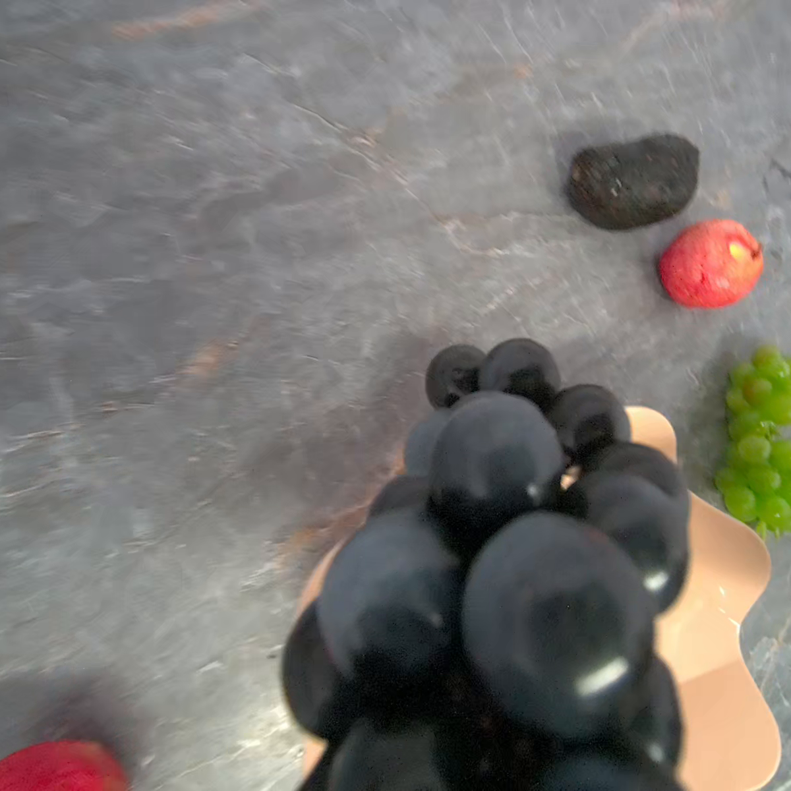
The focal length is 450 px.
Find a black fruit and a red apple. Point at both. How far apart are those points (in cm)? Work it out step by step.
Black fruit: at (631, 182), depth ≈ 26.6 cm
Red apple: at (710, 262), depth ≈ 28.0 cm
Difference across the image ≈ 6.8 cm
Depth difference = 28.0 − 26.6 = 1.4 cm
Total distance = √(difference across the image² + depth difference²) = √(6.8² + 1.4²) = 6.9 cm
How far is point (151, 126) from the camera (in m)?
0.23
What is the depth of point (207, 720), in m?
0.21
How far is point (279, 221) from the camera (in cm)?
24.8
